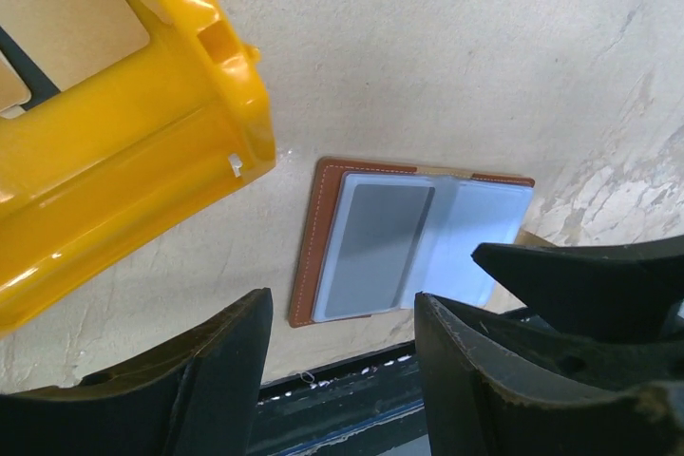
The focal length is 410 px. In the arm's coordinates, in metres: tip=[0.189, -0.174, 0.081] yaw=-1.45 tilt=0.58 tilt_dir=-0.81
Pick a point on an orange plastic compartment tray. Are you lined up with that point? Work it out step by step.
Orange plastic compartment tray: pixel (84, 175)
Going straight down, the gripper lands at: (278, 215)
Offset right in the image ≈ -0.073 m
Offset up in the image ≈ 0.037 m
Image right, in the arm's axes = (cos(yaw), sin(yaw)) = (cos(-1.45), sin(-1.45)) = (0.121, -0.993)
Image up, in the arm's axes = (-sin(yaw), cos(yaw)) = (0.993, 0.121)
Move = offset right × image right + offset up × image up = -0.073 × (0.121, -0.993) + 0.037 × (0.993, 0.121) = (0.028, 0.077) m
Goal = tip + move = (0.189, -0.174) + (0.028, 0.077) = (0.217, -0.097) m
Distance to move = √(0.028² + 0.077²) = 0.082 m
Lined up (within 0.02 m)? 0.082 ≥ 0.02, so no
